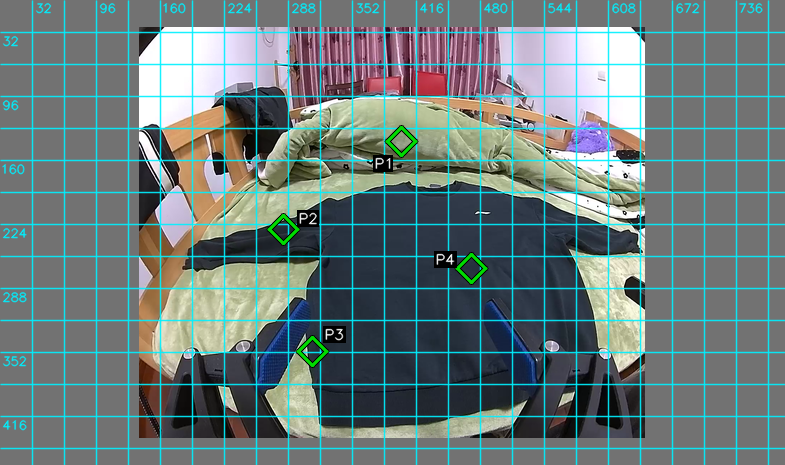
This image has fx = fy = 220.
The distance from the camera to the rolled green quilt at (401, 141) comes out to 693 millimetres.
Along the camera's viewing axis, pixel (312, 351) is 259 millimetres out.
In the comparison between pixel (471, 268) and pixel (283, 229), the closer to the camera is pixel (471, 268).
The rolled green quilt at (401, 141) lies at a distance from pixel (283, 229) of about 461 millimetres.
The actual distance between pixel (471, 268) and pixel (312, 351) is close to 311 millimetres.
